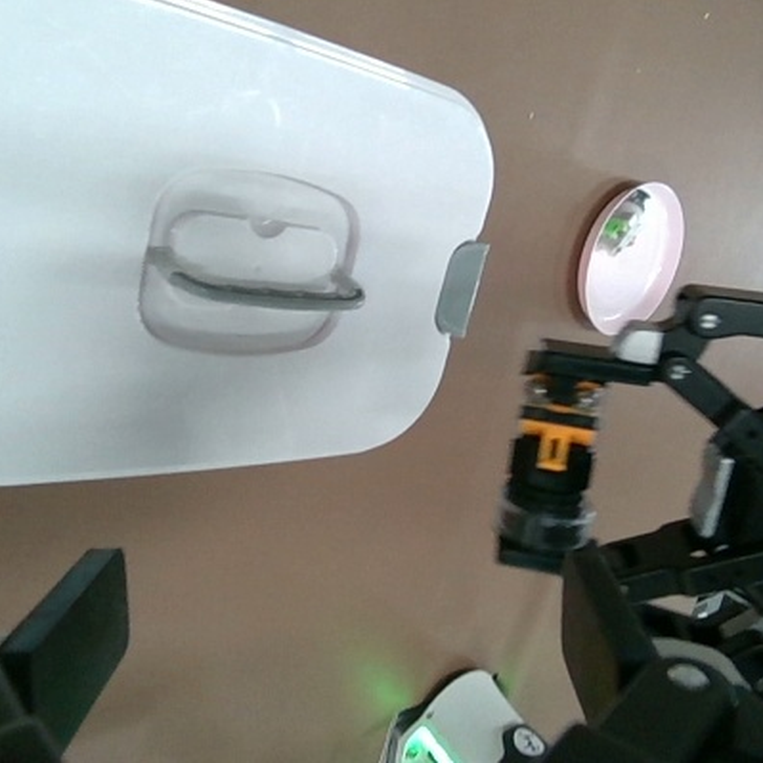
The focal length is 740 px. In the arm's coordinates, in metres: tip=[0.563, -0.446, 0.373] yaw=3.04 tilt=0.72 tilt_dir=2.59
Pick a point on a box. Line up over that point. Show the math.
Box: at (60, 362)
Going straight down, the gripper lands at: (51, 310)
Offset right in the picture ≈ 0.000 m
Offset up in the picture ≈ -0.026 m
Picture right, in the arm's axes = (cos(yaw), sin(yaw)) = (cos(3.04), sin(3.04)) = (-0.995, 0.101)
Picture up, in the arm's axes = (-sin(yaw), cos(yaw)) = (-0.101, -0.995)
Move = offset right × picture right + offset up × picture up = 0.000 × (-0.995, 0.101) + (-0.026) × (-0.101, -0.995) = (0.003, 0.026) m
Goal = tip + move = (0.563, -0.446) + (0.003, 0.026) = (0.566, -0.420) m
Distance to move = √(0.003² + 0.026²) = 0.026 m
Lined up to begin with (within 0.02 m)? 0.026 ≥ 0.02, so no
